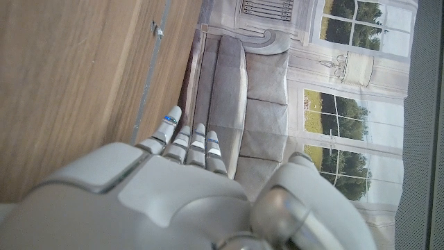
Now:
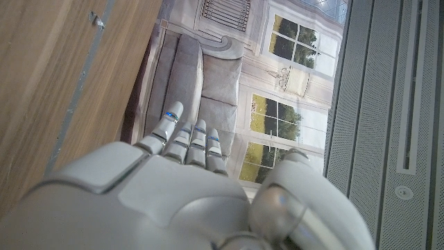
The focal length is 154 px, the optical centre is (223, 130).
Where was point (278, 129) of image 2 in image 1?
[339, 128]
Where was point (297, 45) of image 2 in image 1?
[356, 25]
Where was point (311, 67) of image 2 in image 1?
[377, 48]
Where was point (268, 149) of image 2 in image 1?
[328, 152]
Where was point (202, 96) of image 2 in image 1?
[248, 97]
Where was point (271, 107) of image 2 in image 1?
[328, 102]
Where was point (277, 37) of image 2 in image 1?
[329, 21]
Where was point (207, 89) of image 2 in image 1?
[253, 89]
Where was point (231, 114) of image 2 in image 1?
[281, 115]
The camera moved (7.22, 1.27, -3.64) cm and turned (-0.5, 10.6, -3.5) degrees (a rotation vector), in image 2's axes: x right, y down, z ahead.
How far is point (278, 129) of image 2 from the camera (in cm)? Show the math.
Same point in image 1: (339, 128)
Lens distortion: small
With the camera's turn undone = (339, 128) rotated by (0.5, -10.6, 3.5) degrees = (299, 132)
Parallax in x = 299 - 278 = 21 px
Pixels from centre = 299 - 223 = 76 px
Depth = (focal length * move right - pixels from centre * move ahead) / parallax = (154 * 7.22 - 76 * (-3.64)) / 21 = (1111.88 - (-276.64)) / 21 = 1388.52 / 21 = 66.1 cm
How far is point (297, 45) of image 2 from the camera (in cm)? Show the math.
Same point in image 1: (356, 25)
Lens distortion: small, but non-square pixels can throw off triangulation
Estimated depth ~ 70.8 cm
